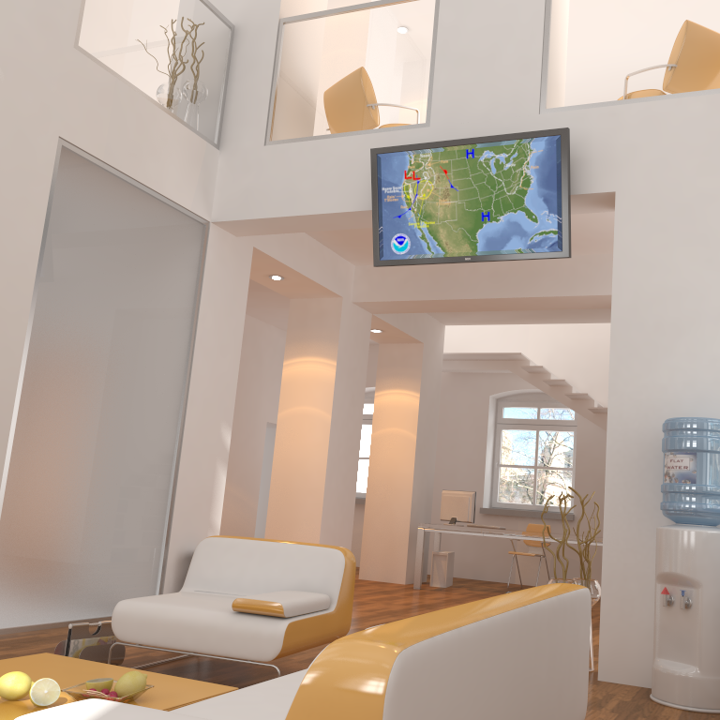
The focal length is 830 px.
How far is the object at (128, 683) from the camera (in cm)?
290.8
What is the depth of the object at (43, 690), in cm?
274.8
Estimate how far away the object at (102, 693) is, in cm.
286.0
